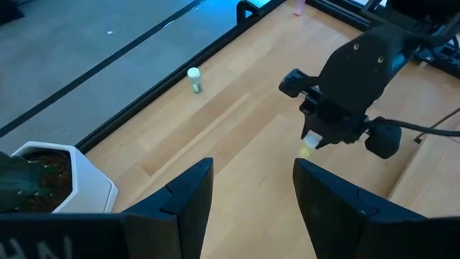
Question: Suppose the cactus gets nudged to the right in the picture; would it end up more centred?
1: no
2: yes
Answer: 2

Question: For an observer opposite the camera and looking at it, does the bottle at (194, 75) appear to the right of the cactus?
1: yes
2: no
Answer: 2

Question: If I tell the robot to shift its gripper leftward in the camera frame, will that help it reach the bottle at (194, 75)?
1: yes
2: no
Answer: 1

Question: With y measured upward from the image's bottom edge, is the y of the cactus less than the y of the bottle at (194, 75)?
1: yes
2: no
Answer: 1

